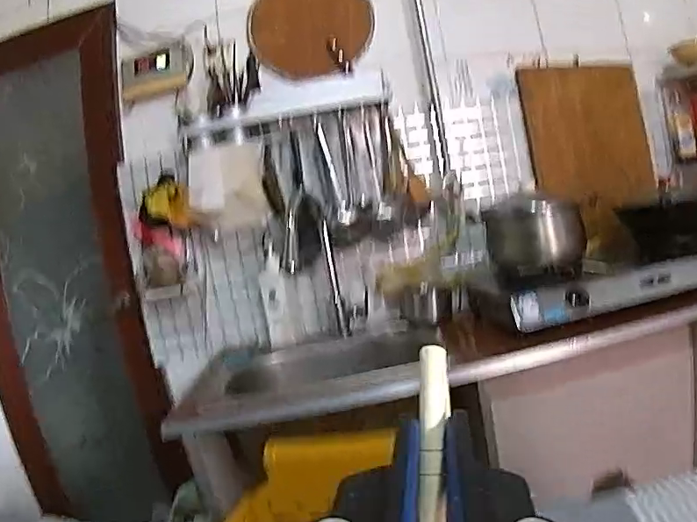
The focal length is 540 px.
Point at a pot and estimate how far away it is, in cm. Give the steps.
Position in the image: (531, 231)
Opposite edges: (487, 237), (585, 230)
Apparent span = sqrt((585 - 487)**2 + (237 - 230)**2) = 98 px
Real span ~ 23.3 cm
Distance = focal length * real span / apparent span = 540 * 23.3 / 98 = 128.4 cm
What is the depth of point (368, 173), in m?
1.464
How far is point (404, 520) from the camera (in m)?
0.086
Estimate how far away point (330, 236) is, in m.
1.375
